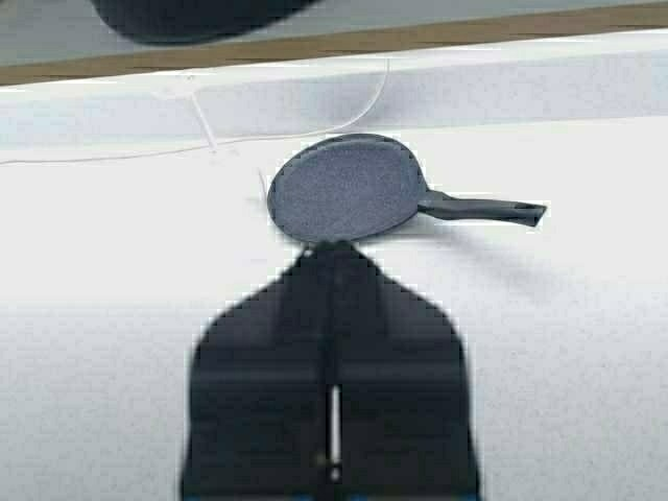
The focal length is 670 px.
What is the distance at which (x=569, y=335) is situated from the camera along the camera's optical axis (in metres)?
0.603

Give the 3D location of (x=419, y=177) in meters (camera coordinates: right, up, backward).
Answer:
(0.064, 0.063, -0.762)

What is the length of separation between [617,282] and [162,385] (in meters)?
0.445

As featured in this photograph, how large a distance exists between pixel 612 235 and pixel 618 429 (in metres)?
0.206

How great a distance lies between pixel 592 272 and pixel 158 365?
17.05 inches

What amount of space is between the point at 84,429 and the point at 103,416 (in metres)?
0.021

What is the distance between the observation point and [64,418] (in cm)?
64.9

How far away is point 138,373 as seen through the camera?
0.667 metres

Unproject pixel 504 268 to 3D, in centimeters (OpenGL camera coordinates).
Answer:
(14.0, -3.5, -66.5)

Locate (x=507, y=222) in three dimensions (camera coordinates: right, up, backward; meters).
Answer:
(0.152, 0.011, -0.707)

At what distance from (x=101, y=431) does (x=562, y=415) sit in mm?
417

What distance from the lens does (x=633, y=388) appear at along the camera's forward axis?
21.98 inches

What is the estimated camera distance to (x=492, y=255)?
680mm

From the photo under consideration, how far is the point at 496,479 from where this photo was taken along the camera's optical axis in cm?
53.0

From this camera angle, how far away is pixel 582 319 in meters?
0.611

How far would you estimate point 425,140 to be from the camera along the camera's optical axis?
0.817 meters

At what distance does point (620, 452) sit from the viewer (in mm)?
526

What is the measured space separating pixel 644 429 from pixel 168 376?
43.2 cm
